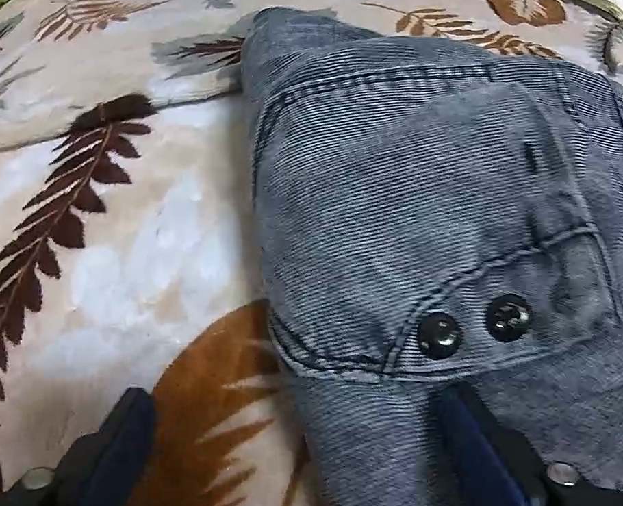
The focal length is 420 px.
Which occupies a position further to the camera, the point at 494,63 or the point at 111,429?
the point at 494,63

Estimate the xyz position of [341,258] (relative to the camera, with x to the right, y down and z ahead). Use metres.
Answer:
(0.009, 0.002, 0.121)

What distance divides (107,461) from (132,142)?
0.178 meters

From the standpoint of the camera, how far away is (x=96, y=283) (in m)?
0.154

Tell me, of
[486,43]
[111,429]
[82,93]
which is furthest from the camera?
[486,43]

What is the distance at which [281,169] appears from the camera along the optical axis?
13.9 centimetres

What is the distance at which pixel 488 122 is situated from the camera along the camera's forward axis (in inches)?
5.37

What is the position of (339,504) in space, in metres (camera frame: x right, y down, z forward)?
(0.008, 0.067, 0.097)

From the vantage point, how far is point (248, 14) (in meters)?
0.318

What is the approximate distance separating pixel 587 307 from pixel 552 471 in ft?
0.201

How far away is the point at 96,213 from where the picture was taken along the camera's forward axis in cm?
17.7

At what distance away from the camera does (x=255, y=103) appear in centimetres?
16.3

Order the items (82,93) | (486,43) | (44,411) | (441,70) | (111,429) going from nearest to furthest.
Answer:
(111,429)
(44,411)
(441,70)
(82,93)
(486,43)

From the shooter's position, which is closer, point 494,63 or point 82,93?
point 494,63

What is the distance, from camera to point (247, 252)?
16.6cm

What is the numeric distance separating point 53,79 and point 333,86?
245 mm

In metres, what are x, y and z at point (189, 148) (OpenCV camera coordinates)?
(-0.062, -0.054, 0.204)

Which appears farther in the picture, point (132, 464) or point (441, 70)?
point (441, 70)

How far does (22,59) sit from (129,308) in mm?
317

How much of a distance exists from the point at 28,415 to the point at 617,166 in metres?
0.261

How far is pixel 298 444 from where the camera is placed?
12.4 centimetres

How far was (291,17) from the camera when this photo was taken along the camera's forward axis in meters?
0.188

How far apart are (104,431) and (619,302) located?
15.1 centimetres
